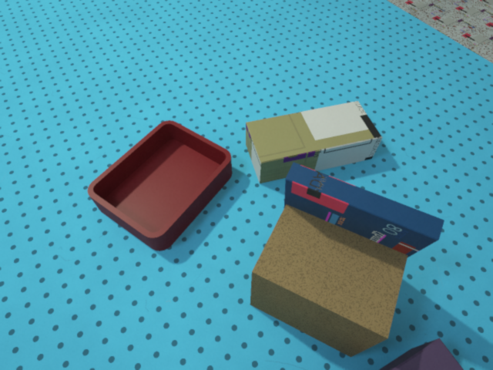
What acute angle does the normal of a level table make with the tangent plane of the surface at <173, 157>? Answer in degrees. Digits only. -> 90
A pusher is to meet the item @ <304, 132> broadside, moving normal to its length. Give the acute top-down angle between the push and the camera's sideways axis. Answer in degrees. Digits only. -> 74
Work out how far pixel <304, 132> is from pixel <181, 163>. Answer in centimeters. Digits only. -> 13
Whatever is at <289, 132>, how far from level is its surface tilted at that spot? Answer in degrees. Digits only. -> 0
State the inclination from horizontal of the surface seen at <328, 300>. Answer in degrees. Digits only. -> 0
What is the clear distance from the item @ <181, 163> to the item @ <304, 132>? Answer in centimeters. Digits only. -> 2
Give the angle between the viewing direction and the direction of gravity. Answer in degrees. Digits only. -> 34
